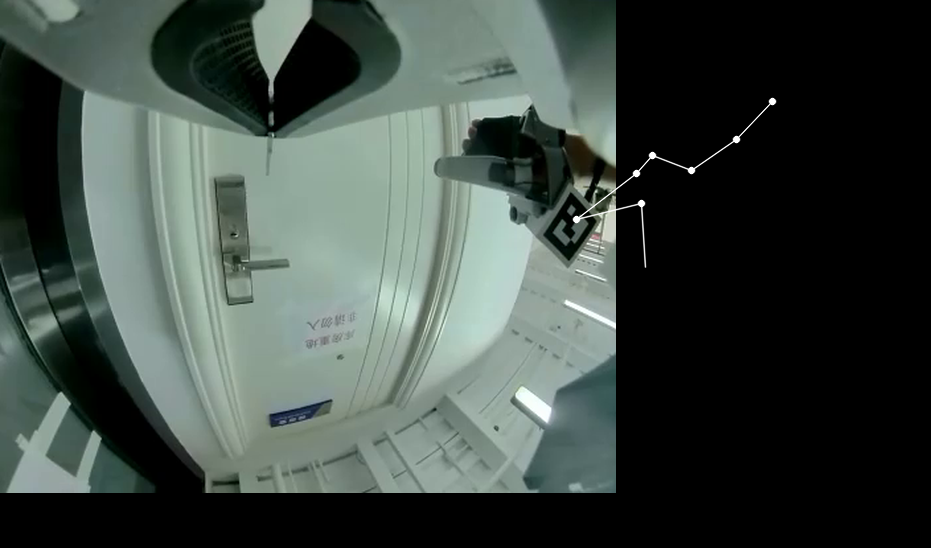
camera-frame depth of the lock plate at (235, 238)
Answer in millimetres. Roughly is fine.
460
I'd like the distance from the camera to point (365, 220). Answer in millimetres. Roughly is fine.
597
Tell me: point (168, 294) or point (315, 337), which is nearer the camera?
point (168, 294)
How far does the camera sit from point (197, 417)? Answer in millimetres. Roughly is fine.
555
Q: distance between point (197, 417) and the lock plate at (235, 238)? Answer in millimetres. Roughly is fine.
722
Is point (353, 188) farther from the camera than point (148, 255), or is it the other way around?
point (353, 188)
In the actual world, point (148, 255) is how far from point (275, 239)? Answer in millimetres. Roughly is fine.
317
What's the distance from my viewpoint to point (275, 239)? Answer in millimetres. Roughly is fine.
510
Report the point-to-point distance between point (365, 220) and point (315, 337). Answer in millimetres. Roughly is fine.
414
